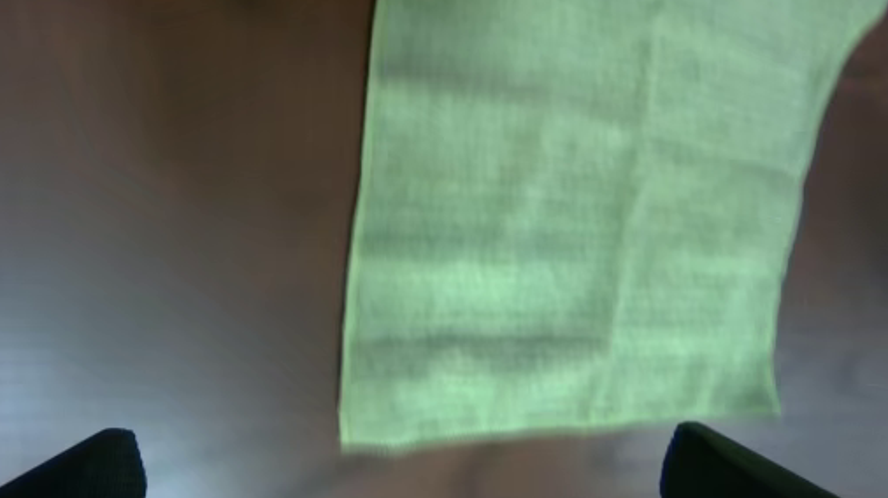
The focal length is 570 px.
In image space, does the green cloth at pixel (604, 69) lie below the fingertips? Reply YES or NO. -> NO.
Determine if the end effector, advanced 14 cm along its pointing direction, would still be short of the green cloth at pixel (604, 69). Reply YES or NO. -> YES.
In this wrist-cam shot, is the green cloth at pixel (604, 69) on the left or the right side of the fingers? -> Right.
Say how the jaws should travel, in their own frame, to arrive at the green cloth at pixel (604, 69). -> Right: 10.8 cm; up: 2.8 cm; forward: 23.0 cm.
